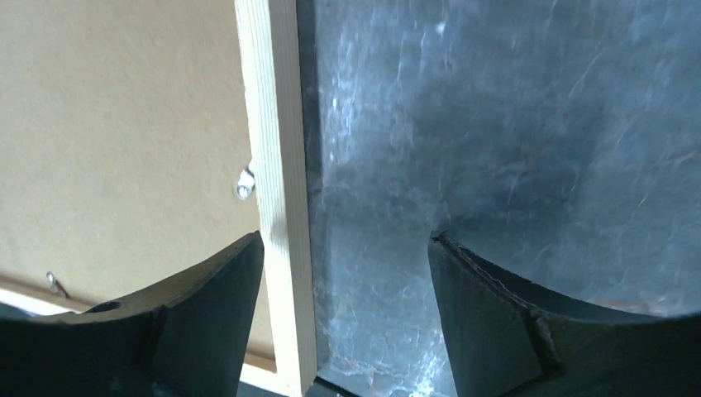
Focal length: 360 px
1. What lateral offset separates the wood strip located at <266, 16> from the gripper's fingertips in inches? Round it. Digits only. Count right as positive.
-1
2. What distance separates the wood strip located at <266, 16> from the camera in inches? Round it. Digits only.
5
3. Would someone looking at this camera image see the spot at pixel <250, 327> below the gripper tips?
yes
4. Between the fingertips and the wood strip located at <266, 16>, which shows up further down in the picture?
the fingertips
